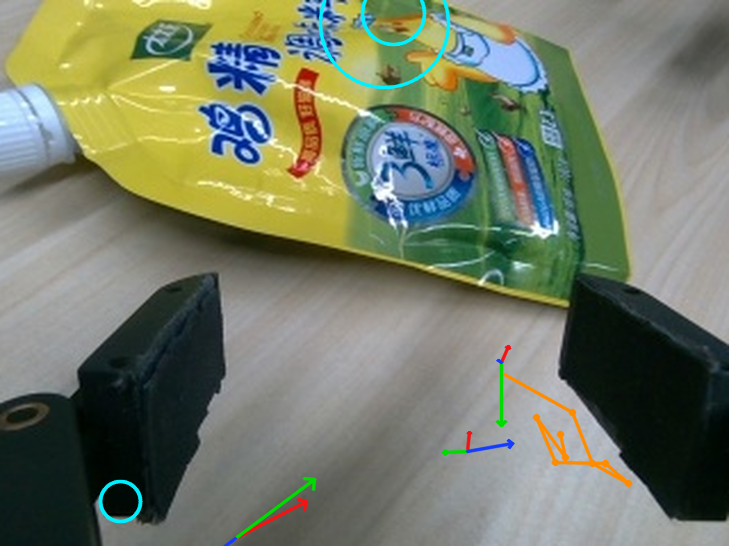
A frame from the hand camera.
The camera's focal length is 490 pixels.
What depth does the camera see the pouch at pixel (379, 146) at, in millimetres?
151 millimetres

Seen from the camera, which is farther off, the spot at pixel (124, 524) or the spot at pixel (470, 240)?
the spot at pixel (470, 240)

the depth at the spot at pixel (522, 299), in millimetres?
161 millimetres

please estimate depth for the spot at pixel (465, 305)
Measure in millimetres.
155 millimetres

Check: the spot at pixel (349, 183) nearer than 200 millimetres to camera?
yep

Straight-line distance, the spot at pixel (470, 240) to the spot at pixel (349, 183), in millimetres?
39 millimetres

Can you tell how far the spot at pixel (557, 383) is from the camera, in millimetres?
148 millimetres

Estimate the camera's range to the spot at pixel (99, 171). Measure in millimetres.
150 millimetres

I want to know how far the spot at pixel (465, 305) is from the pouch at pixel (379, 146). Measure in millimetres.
56 millimetres

